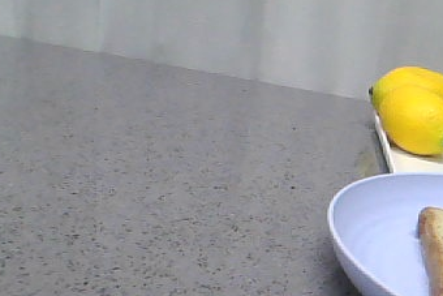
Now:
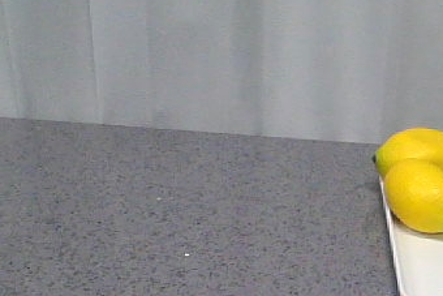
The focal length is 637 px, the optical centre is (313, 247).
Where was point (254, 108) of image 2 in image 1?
[253, 53]
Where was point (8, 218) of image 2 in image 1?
[4, 96]
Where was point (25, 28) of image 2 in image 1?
out of view
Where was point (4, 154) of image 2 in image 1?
[1, 59]
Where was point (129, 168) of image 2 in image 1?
[127, 84]
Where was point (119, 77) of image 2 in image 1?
[123, 6]
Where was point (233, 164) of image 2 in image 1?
[230, 94]
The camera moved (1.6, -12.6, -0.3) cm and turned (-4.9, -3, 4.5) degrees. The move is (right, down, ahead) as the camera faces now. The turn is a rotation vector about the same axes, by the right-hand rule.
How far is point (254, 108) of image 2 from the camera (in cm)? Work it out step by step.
Match in image 1: (253, 53)
Lens distortion: small
With the camera's turn undone = (253, 53) rotated by (4.9, 3, -4.5) degrees = (268, -3)
Shift in y = -3 - 108 = -111 px
Pixels from centre = -3 - 247 = -250 px
Depth = (focal length * move down - pixels from centre * move ahead) / shift = (637 * (-12.6) - (-250) * (-0.3)) / (-111) = (-8026.2 - 75) / (-111) = -8101.2 / (-111) = 73.0 cm
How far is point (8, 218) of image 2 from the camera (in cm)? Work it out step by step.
Match in image 1: (4, 96)
Lens distortion: small
With the camera's turn undone = (4, 96) rotated by (4.9, 3, -4.5) degrees = (25, 65)
Shift in y = 65 - 218 = -153 px
Pixels from centre = 65 - 247 = -182 px
Depth = (focal length * move down - pixels from centre * move ahead) / shift = (637 * (-12.6) - (-182) * (-0.3)) / (-153) = (-8026.2 - 54.6) / (-153) = -8080.8 / (-153) = 52.8 cm
